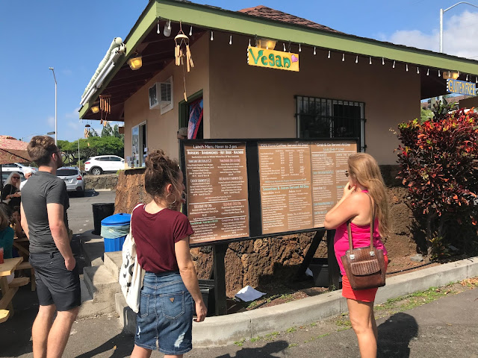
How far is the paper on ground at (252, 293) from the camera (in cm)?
446.9
